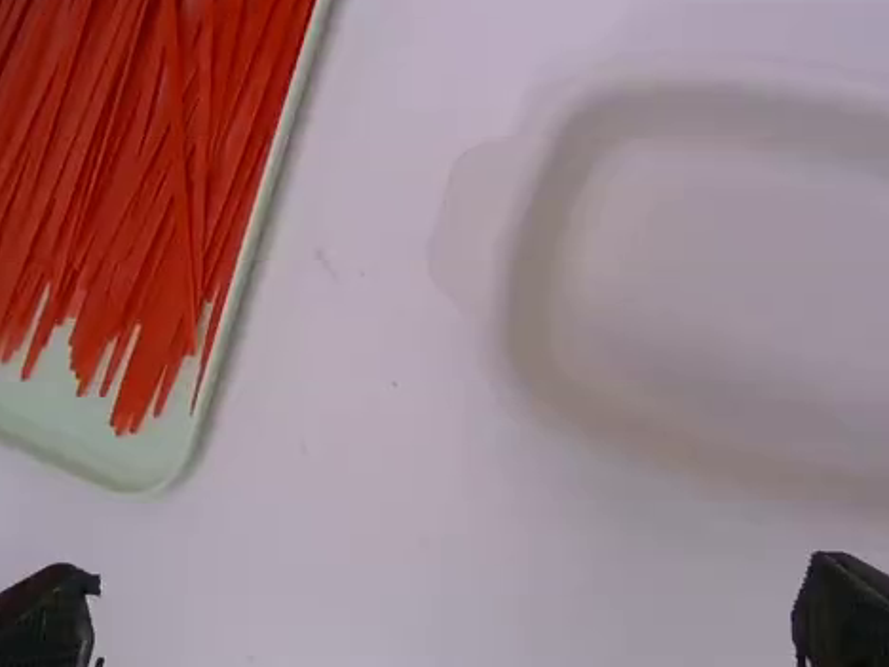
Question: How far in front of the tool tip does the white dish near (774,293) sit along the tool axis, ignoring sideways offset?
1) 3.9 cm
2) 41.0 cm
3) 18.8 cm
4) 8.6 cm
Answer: 3)

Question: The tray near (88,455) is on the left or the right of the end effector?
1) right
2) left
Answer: 2)

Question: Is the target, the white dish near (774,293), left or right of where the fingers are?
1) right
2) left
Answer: 1)

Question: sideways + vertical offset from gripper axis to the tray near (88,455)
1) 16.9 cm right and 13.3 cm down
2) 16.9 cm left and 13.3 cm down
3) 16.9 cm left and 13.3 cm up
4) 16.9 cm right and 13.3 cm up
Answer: 2)

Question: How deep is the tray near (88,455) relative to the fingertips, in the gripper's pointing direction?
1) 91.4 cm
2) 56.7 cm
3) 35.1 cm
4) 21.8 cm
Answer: 4)

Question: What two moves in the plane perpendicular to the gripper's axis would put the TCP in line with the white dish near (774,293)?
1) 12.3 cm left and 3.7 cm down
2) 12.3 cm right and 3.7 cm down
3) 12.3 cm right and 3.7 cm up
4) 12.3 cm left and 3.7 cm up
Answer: 2)

